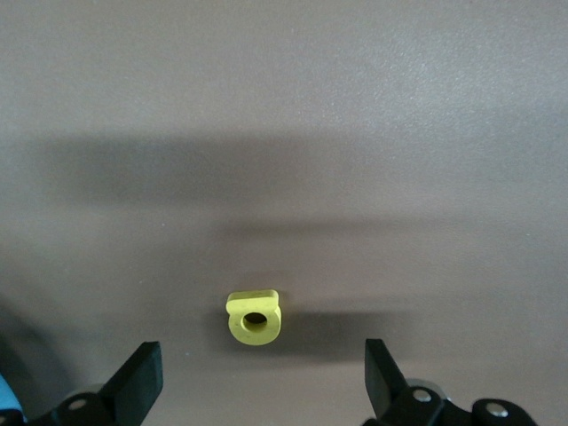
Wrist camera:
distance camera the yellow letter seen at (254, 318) The camera is 16.5 cm from the yellow letter seen at (254, 318).
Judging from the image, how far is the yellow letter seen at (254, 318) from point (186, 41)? 12.4 cm or so.
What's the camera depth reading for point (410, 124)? It's roughly 14.1 cm from the lens.
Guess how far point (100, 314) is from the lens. Roughly 16.9 cm from the viewpoint.
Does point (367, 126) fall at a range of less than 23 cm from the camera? yes
